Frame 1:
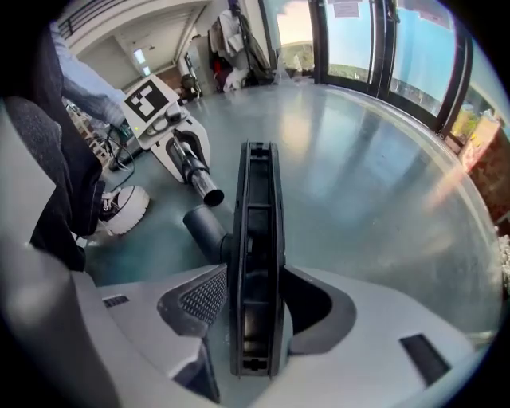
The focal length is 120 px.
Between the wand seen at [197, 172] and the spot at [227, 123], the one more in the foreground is the wand seen at [197, 172].
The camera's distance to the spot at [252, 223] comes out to 115 mm.
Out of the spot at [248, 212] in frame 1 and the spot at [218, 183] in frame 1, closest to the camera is the spot at [248, 212] in frame 1.
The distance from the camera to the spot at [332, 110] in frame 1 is 398 mm.
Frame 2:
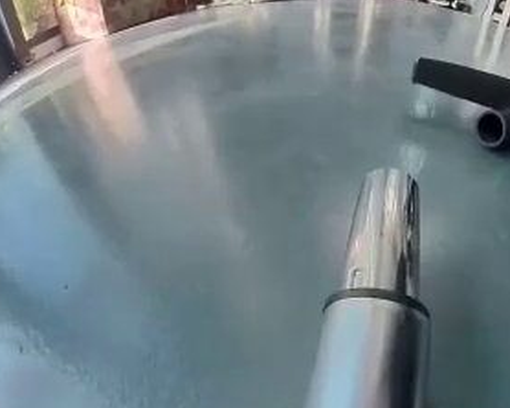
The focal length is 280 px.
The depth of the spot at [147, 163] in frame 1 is 352 mm.
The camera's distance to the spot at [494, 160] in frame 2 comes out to 211 mm.
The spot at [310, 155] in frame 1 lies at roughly 235 mm from the camera.
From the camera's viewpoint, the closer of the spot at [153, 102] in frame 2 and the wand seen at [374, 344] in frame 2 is the wand seen at [374, 344] in frame 2.
